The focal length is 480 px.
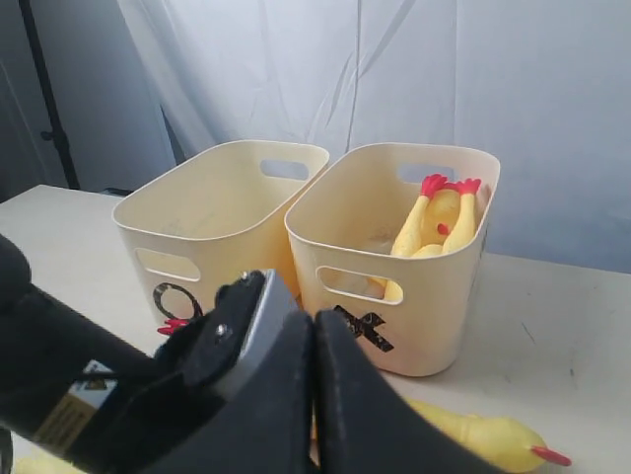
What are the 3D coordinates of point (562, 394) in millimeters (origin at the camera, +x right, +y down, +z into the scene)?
(214, 153, 422)

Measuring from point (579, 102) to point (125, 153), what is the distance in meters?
0.94

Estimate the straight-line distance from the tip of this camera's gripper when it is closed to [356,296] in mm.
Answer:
300

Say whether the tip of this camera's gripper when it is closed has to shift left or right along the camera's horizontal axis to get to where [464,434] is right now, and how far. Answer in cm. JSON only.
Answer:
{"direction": "right", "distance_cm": 11.1}

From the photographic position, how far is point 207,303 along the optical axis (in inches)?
18.74

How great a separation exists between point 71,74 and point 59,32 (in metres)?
0.09

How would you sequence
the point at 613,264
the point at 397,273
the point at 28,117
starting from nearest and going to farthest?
the point at 397,273 → the point at 613,264 → the point at 28,117

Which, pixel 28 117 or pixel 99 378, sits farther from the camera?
pixel 28 117

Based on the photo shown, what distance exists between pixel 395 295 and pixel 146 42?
0.70m

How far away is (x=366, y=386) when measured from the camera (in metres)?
0.08

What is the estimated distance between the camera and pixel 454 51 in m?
0.63

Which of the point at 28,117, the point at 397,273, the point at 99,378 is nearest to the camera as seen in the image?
the point at 99,378

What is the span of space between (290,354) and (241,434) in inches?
1.02

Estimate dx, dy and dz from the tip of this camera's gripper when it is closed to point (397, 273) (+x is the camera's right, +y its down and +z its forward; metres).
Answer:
(0.067, 0.013, 0.263)

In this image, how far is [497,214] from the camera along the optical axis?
72.2 centimetres

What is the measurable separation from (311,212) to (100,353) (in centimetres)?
31.6

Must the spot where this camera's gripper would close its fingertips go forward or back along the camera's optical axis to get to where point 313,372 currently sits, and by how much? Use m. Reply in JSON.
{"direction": "back", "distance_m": 0.026}

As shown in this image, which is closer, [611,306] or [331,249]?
[331,249]

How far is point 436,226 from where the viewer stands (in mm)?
536

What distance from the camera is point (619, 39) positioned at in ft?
1.80

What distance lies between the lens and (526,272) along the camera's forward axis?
1.886 ft

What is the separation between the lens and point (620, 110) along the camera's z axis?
58.4 cm

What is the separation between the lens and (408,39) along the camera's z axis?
0.65 metres

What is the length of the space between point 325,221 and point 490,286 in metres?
0.20

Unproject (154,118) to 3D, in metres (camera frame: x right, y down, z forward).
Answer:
(-0.338, -0.208, 1.033)

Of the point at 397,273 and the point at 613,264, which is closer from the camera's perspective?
the point at 397,273

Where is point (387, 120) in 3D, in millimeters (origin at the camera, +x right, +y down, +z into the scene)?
(110, -142, 723)
